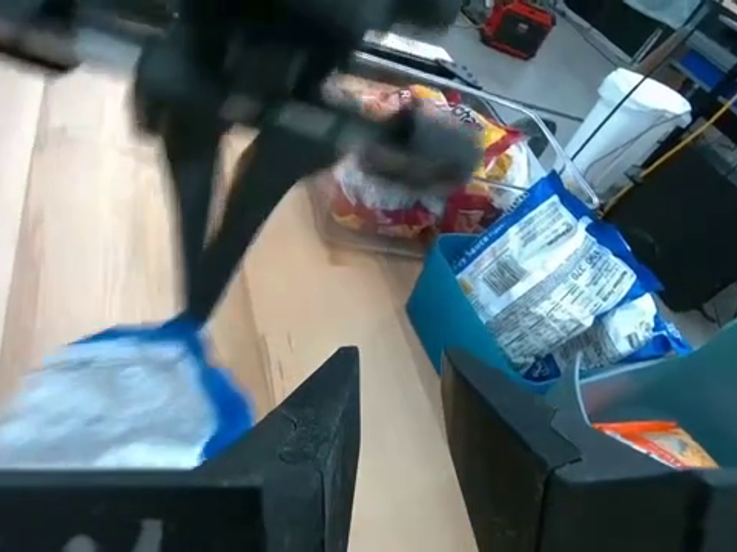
1. Farther one, pixel (x=246, y=284) or pixel (x=321, y=430)?
[A] pixel (x=246, y=284)
[B] pixel (x=321, y=430)
A
2. Farther one, pixel (x=492, y=290) or pixel (x=498, y=137)?
[A] pixel (x=498, y=137)
[B] pixel (x=492, y=290)
A
3. depth from camera for pixel (x=284, y=330)
[A] 27 inches
[B] 13 inches
B
4. Work out how far pixel (x=571, y=212) is from the camera's viewpoint.
[A] 8 inches
[B] 13 inches
B
5. Estimate depth: pixel (x=495, y=269).
[A] 13 inches
[B] 8 inches
A
6. How far is pixel (x=321, y=430) away from pixel (x=284, y=330)?
[A] 5 inches
[B] 11 inches
[C] 1 inch
[D] 3 inches
B
